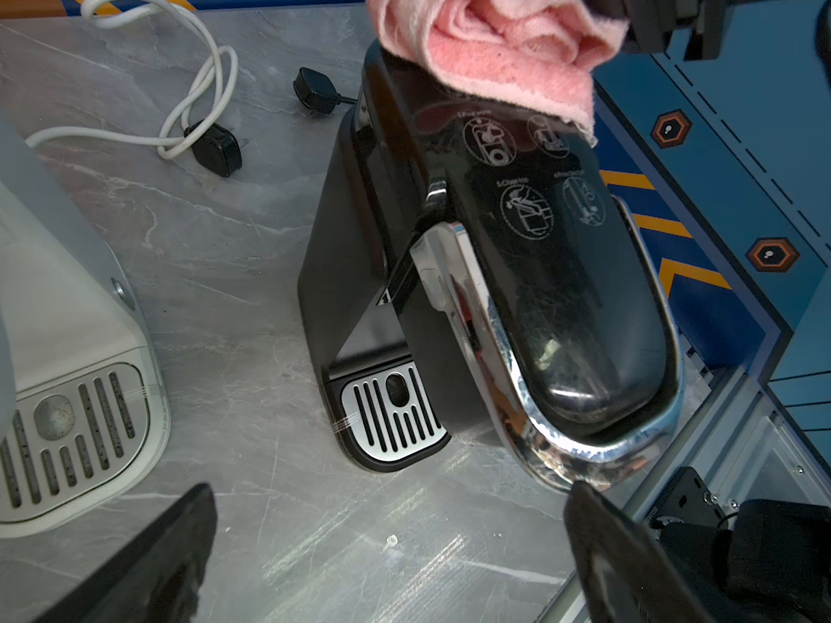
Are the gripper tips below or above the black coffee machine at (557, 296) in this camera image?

below

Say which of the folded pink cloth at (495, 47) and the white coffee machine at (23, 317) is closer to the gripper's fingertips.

the folded pink cloth

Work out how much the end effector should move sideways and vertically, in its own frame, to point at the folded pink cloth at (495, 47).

right: 4.1 cm, up: 10.8 cm

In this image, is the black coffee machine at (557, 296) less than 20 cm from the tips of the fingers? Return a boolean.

true

